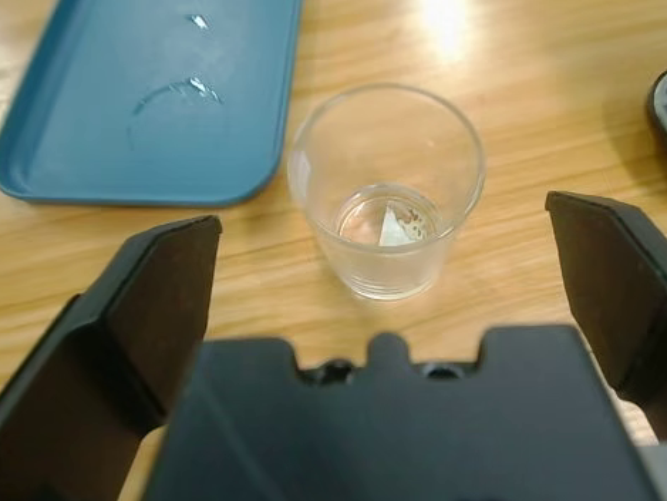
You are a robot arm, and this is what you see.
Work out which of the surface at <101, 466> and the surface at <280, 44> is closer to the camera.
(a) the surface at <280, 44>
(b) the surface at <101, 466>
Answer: b
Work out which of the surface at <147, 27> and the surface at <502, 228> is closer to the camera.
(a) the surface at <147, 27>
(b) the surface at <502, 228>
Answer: b
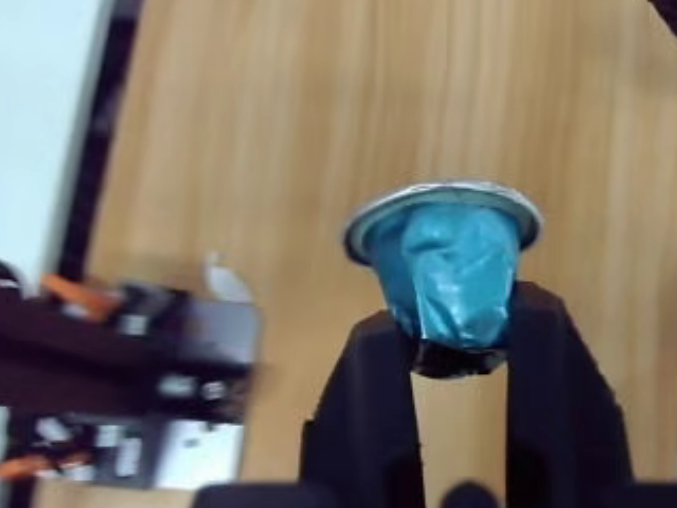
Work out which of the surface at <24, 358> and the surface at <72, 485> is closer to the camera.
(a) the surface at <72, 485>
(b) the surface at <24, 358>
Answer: b
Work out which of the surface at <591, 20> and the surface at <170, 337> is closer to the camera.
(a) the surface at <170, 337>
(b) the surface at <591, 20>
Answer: a
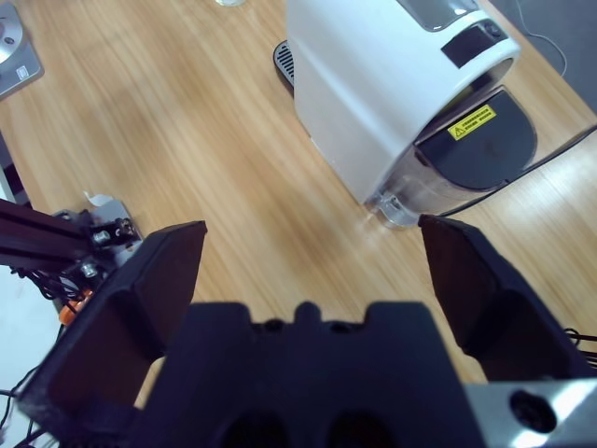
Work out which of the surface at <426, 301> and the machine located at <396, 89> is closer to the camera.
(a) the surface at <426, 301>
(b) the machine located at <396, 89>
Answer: b
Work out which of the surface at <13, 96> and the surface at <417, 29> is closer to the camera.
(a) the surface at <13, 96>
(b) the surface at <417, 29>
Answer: b
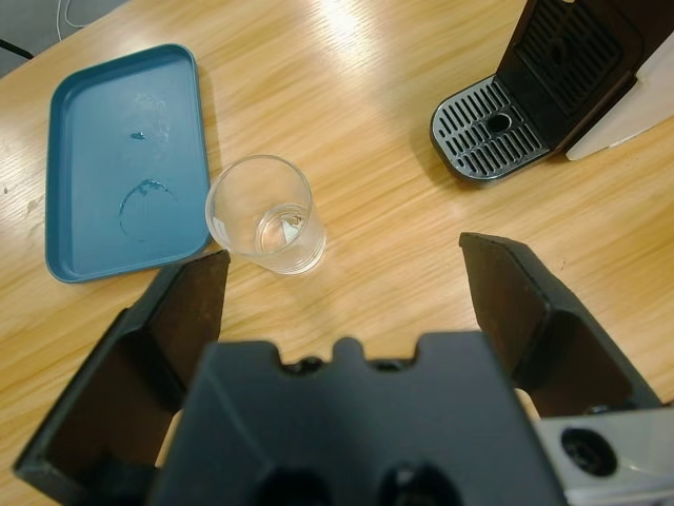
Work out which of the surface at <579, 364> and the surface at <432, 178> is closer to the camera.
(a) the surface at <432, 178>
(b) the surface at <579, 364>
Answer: b
